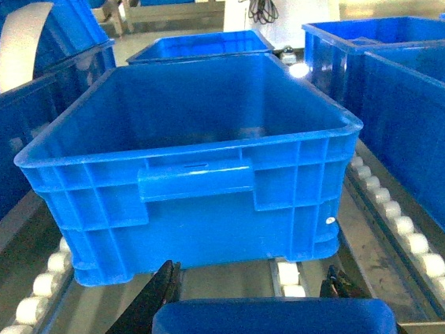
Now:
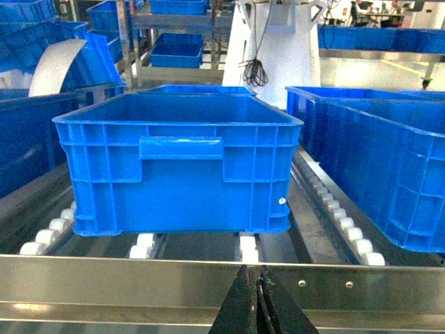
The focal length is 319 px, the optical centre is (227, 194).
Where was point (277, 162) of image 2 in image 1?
[326, 180]
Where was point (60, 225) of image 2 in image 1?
[60, 261]
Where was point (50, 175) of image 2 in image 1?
hidden
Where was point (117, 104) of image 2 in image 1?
[105, 91]
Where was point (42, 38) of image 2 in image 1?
out of view
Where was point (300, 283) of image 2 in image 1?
out of view
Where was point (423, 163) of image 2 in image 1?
out of view
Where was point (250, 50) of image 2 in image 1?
out of view
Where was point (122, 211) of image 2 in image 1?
[130, 254]
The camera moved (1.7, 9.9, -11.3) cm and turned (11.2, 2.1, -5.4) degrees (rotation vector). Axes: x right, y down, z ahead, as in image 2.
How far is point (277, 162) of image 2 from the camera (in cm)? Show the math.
Match in image 1: (326, 180)
Lens distortion: small
Corrected for the turn = (326, 180) rotated by (-11.2, -2.1, 5.4) degrees = (312, 251)
Shift in y = 251 - 162 = 89 px
Pixels from centre = 251 - 194 = 57 px
Depth = (focal length * move down - pixels from centre * move ahead) / shift = (319 * 9.9 - 57 * (-11.3)) / 89 = (3158.1 - (-644.1)) / 89 = 3802.2 / 89 = 42.7 cm
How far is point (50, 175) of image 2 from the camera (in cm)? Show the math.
Match in image 1: hidden, so can't triangulate
Depth by eye ≈ 64.5 cm
